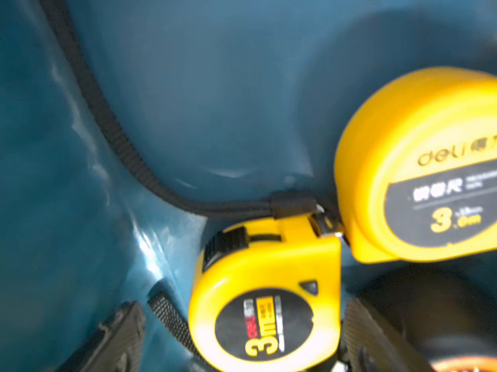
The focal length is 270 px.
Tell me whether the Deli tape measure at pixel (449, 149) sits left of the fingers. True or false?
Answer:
False.
